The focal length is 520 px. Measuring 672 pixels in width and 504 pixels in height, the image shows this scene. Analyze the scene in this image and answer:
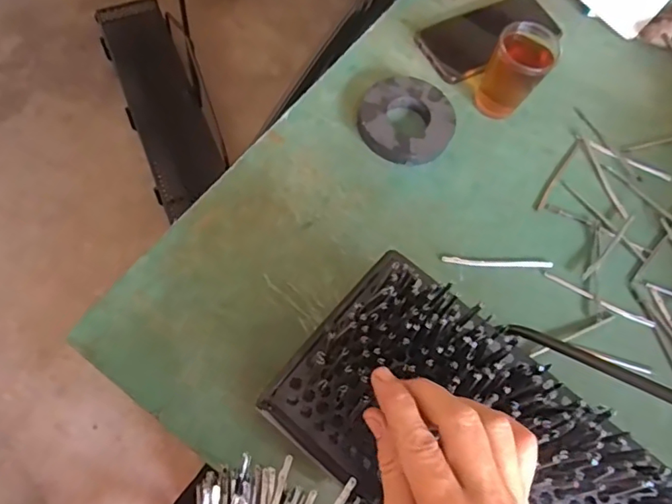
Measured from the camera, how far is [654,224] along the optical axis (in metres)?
0.54

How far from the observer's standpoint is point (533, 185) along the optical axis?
0.54 m

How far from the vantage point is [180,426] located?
15.88 inches

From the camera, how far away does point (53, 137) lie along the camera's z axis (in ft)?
3.77

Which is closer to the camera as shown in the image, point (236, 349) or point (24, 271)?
point (236, 349)

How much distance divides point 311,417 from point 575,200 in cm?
36.4

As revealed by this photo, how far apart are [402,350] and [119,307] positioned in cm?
24.2

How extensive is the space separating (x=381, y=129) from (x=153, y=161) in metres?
0.74

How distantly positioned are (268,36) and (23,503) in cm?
119.2

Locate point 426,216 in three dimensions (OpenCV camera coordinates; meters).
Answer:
(0.086, -0.034, 0.507)

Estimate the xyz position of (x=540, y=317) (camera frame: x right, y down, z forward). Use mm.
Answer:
(186, 59, 488)

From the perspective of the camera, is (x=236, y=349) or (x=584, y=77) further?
(x=584, y=77)

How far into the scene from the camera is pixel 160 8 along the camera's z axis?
1280 mm

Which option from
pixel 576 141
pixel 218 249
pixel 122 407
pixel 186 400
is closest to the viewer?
pixel 186 400

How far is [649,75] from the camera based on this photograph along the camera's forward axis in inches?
24.40

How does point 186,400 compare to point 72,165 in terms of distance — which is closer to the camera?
point 186,400

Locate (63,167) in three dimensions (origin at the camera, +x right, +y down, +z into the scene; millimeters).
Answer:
(-597, -185, 1120)

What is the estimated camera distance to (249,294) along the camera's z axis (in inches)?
17.75

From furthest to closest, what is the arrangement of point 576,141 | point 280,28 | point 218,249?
point 280,28 → point 576,141 → point 218,249

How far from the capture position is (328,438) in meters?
0.33

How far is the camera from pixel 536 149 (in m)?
0.56

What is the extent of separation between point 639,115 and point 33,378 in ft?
3.49

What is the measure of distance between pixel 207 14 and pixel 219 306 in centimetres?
118.0
